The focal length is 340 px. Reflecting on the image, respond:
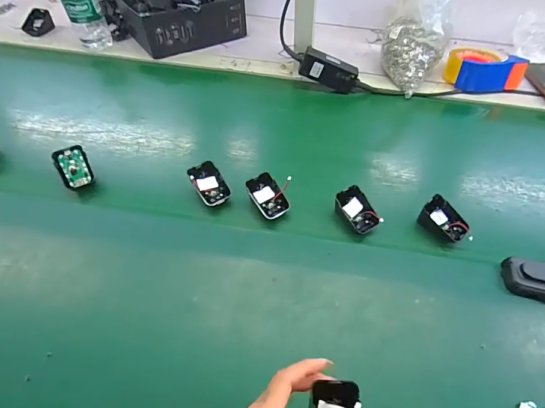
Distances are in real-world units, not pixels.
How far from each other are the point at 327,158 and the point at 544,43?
59.6 centimetres

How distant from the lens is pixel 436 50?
0.69 metres

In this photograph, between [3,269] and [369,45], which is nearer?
[3,269]

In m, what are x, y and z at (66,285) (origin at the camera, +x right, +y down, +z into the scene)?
(-0.254, 0.102, 0.454)

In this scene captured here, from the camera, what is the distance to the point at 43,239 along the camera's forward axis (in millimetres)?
505

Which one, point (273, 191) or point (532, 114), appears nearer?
point (273, 191)

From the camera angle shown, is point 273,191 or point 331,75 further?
point 331,75

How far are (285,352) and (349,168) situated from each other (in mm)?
572

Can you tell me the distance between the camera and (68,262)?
0.48m

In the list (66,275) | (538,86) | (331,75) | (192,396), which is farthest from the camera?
(538,86)

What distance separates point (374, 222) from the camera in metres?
0.49

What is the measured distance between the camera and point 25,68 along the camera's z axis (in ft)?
2.78

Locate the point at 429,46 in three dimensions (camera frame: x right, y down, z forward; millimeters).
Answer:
(327, -327, 684)

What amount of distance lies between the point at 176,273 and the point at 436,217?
0.37 m

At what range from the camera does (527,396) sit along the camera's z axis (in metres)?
0.36

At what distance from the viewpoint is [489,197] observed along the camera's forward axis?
546mm

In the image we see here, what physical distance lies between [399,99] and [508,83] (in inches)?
8.99

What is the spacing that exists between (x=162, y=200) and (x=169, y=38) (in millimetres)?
417

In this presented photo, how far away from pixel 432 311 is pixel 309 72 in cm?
50.2

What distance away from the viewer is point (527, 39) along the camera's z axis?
78.7cm

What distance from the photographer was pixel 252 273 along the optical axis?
0.46 metres

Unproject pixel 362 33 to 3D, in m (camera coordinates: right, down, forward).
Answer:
(0.238, -0.449, 0.886)

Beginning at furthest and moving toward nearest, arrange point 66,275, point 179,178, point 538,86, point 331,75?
point 538,86, point 331,75, point 179,178, point 66,275
